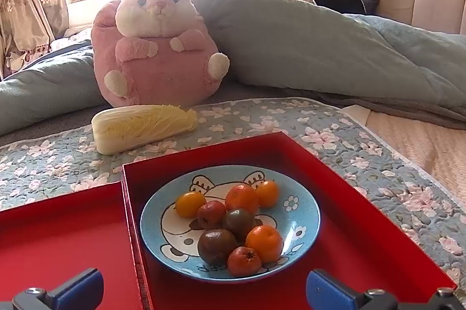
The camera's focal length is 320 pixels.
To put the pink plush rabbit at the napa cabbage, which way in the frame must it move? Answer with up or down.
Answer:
down
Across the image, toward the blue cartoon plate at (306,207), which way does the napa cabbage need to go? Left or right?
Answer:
right
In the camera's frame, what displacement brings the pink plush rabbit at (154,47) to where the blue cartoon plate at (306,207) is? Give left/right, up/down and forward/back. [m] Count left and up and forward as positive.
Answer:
(-0.233, -0.347, -0.279)
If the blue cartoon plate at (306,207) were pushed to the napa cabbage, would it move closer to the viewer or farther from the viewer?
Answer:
farther
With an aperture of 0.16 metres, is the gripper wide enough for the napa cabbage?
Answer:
yes
